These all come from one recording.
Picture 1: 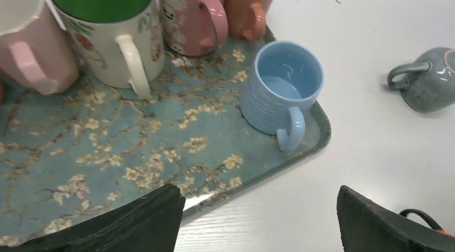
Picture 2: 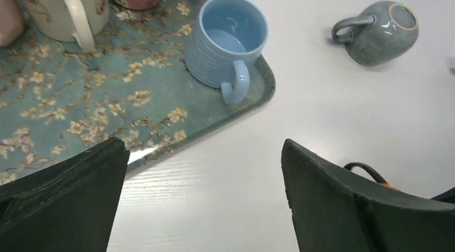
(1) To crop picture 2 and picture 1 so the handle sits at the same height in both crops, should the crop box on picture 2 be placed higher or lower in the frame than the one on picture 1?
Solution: higher
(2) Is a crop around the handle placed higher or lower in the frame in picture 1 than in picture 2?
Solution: lower
